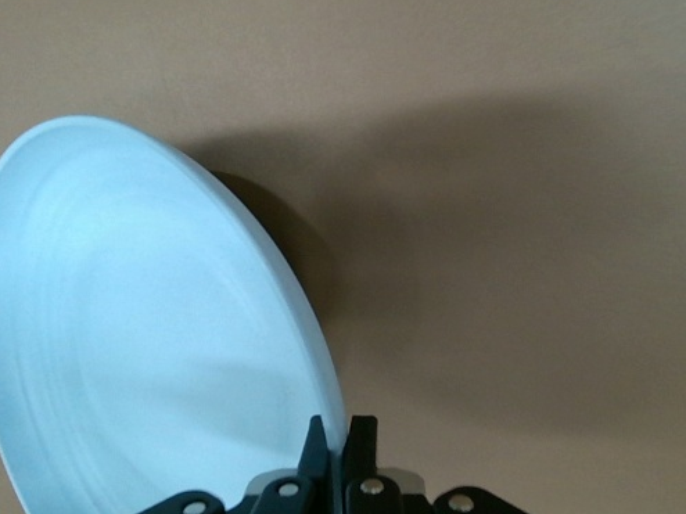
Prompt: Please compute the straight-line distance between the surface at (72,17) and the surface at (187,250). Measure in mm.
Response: about 203 mm

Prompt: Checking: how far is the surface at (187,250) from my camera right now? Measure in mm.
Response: about 217 mm

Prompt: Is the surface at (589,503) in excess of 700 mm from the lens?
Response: no

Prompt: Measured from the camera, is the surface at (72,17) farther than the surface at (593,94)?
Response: yes

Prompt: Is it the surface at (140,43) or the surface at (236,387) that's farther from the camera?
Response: the surface at (140,43)

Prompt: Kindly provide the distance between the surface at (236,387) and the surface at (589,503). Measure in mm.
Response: about 220 mm

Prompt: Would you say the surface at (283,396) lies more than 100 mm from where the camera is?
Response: yes

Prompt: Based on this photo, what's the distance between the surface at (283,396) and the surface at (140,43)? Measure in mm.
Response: about 225 mm

